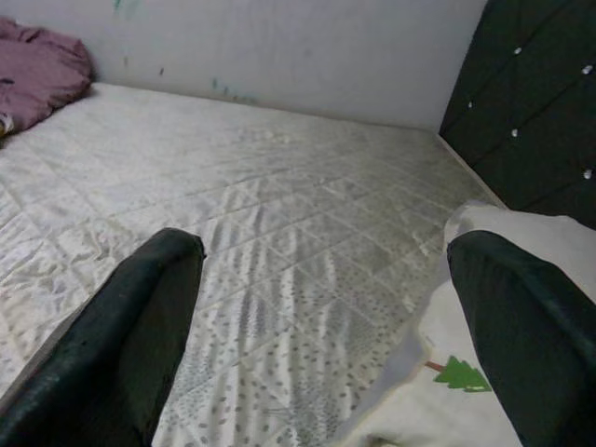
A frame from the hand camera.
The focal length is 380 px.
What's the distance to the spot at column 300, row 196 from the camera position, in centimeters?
84.6 cm
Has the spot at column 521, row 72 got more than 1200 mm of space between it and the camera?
No
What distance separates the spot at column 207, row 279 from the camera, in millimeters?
582 mm
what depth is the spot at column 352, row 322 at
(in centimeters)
55.7 cm
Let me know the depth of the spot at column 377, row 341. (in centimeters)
53.7 cm
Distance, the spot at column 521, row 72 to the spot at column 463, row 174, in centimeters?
29.0 cm
